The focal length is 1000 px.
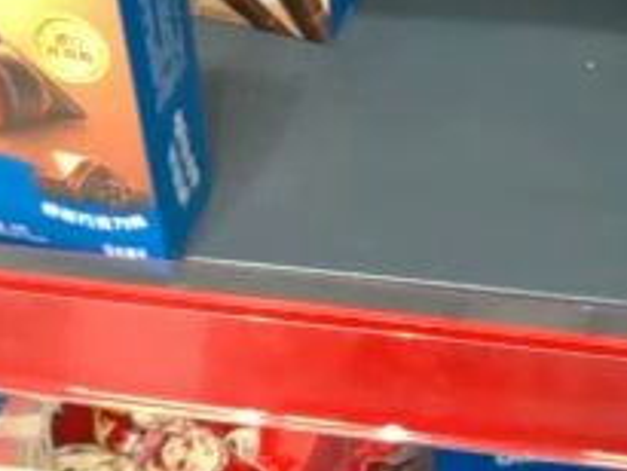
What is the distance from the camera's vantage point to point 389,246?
0.29m

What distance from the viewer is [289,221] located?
0.30 m

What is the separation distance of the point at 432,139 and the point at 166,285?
0.10m

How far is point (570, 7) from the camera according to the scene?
0.37 metres

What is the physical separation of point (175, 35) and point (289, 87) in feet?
0.30

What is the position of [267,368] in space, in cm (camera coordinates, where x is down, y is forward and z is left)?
(3.8, 28.6, 1.3)

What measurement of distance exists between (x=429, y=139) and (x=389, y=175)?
0.02 meters

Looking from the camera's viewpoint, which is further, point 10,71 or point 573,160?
point 573,160

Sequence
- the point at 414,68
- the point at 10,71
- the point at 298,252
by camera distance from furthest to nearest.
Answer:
the point at 414,68, the point at 298,252, the point at 10,71

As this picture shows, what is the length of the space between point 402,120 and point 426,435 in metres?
0.10

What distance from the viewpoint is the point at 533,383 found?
0.28m

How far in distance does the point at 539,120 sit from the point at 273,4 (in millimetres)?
98

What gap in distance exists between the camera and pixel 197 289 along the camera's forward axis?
28.5 cm

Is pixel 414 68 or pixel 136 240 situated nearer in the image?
pixel 136 240

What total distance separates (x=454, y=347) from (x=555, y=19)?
14.5 centimetres

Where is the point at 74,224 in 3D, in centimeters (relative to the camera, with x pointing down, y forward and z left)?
(-0.3, 27.6, 6.7)

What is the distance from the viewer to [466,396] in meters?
0.28

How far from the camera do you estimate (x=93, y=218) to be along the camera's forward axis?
27.3 cm

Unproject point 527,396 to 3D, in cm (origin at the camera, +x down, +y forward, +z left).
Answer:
(4.5, 28.0, -5.9)

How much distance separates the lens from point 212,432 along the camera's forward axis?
0.46m

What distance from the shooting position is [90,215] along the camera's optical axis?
0.27m

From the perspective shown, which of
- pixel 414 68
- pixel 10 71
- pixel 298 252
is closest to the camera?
pixel 10 71

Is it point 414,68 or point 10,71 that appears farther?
point 414,68
